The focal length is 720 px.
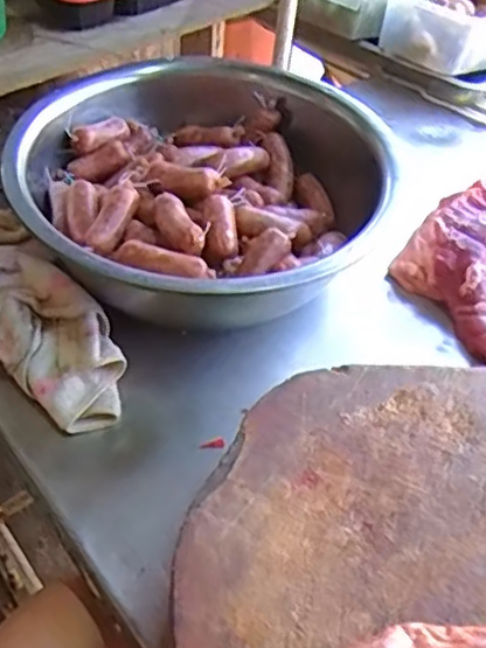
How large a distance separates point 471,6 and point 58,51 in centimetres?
63.1

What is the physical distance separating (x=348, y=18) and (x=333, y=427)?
727mm

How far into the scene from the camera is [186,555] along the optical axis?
1.427ft

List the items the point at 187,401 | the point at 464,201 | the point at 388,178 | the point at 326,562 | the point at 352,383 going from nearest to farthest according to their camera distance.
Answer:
the point at 326,562 < the point at 352,383 < the point at 187,401 < the point at 388,178 < the point at 464,201

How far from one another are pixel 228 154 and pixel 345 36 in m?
0.41

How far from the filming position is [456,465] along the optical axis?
1.662 ft

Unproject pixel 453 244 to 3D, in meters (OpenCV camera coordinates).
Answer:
(0.208, -0.079, 0.747)

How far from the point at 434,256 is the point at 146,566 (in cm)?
42.3

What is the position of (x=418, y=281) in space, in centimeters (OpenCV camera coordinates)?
(17.7, -4.3, 75.7)

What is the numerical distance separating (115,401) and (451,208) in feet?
1.36

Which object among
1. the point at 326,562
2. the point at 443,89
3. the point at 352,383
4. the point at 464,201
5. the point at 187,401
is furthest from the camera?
the point at 443,89

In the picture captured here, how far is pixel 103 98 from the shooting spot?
776mm

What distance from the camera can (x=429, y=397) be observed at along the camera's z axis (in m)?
0.54

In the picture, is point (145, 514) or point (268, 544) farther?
point (145, 514)

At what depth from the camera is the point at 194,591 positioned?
1.384ft

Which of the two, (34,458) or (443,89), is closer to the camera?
(34,458)

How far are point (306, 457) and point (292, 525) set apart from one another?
0.05 meters

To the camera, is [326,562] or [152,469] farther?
[152,469]

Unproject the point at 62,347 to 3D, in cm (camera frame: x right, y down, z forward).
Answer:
(-16.0, 2.1, 62.1)

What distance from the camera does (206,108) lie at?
33.93 inches

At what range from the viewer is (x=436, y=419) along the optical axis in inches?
20.88

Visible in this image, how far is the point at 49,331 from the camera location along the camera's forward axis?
2.081 ft

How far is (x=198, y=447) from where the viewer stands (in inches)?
23.55
